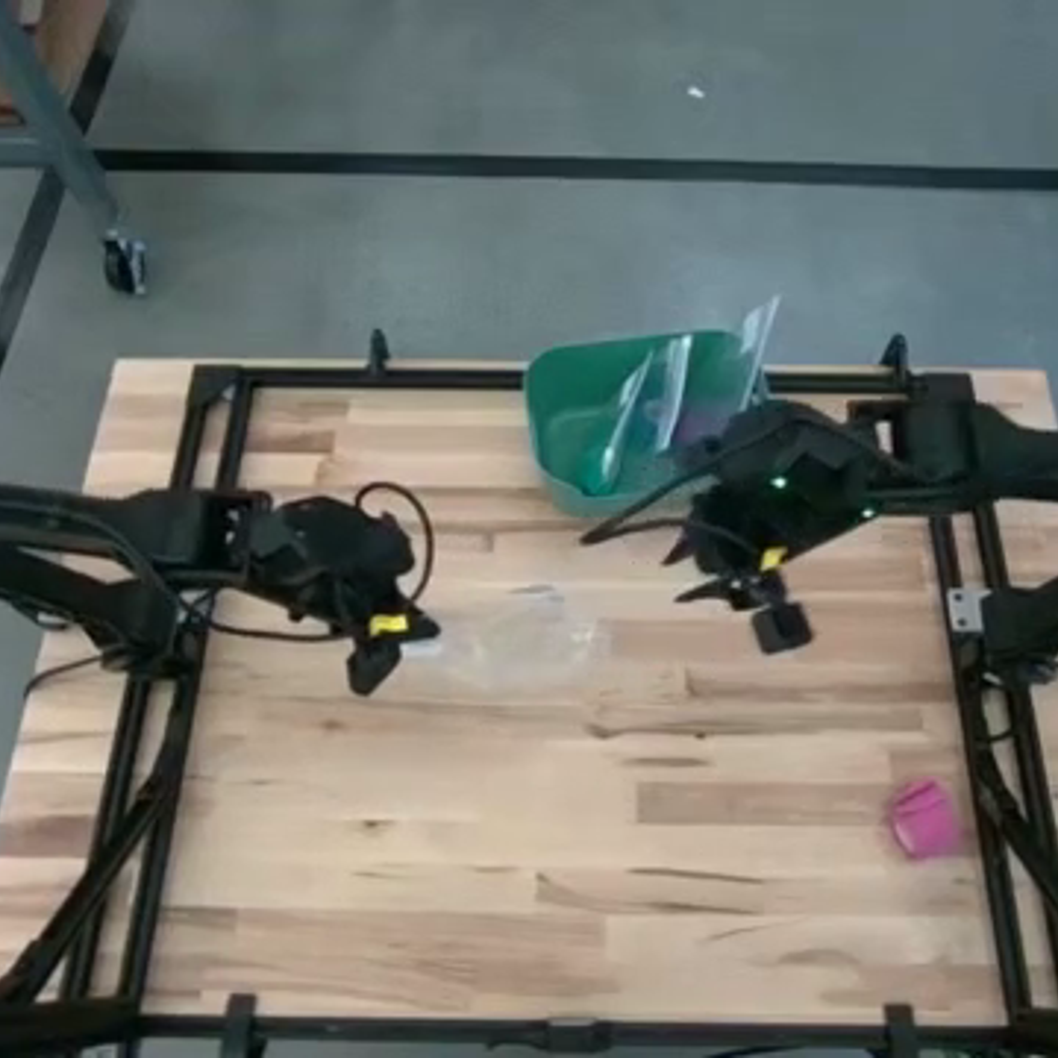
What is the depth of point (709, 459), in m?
0.741
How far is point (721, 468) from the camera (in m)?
0.741
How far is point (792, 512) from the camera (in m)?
0.688
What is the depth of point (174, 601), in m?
0.950
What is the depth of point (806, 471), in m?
0.621
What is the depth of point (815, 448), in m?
0.618
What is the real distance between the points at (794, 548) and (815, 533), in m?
0.023
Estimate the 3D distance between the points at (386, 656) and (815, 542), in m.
0.357
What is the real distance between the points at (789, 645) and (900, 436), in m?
0.175
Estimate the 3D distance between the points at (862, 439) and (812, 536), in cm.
8.8
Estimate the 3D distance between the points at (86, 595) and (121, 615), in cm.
3.9
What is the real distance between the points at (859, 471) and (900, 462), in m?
0.028
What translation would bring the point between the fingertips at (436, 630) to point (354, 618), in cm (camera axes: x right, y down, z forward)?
-6.1, -1.9, -8.0
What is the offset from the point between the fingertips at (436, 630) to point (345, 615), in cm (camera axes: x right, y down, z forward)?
-6.7, -2.2, -8.5
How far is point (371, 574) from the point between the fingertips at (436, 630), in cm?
12.4
